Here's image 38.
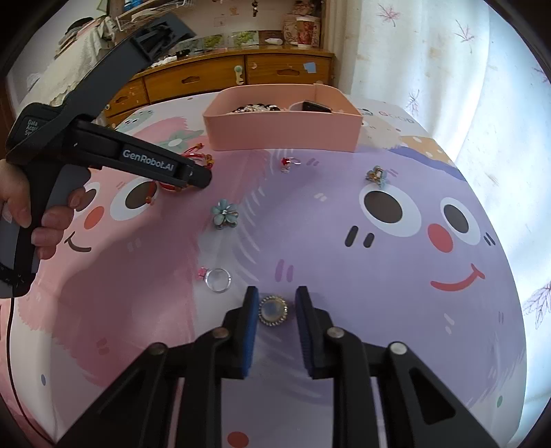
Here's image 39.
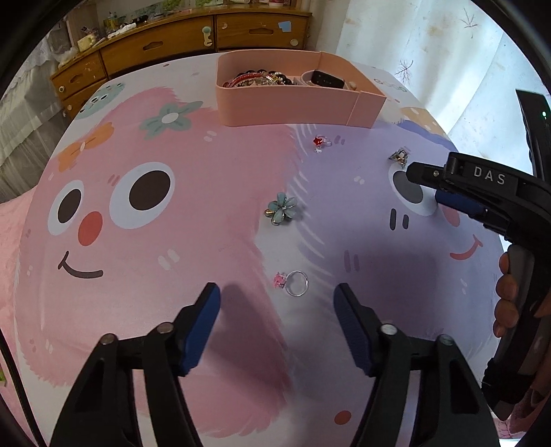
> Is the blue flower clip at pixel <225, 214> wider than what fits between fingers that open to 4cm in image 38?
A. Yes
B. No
B.
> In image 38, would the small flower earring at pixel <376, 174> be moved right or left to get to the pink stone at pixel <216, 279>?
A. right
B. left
B.
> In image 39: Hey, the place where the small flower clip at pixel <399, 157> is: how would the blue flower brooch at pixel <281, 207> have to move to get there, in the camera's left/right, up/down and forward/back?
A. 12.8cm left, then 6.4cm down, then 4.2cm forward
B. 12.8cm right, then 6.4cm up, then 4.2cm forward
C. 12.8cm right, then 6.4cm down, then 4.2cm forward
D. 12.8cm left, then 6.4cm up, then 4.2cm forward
B.
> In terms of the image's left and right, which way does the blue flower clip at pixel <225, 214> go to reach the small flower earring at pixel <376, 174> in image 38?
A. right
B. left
A.
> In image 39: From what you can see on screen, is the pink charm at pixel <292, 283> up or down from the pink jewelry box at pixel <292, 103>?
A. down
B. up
A.
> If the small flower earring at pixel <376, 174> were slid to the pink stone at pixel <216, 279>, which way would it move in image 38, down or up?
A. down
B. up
A.
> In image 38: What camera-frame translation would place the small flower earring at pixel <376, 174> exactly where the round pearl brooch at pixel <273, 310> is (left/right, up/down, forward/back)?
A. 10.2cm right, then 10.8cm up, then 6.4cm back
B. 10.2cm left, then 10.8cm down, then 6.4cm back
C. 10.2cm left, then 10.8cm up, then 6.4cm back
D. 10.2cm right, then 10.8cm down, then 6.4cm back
B.
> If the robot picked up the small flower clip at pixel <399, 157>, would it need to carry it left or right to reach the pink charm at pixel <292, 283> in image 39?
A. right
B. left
B.
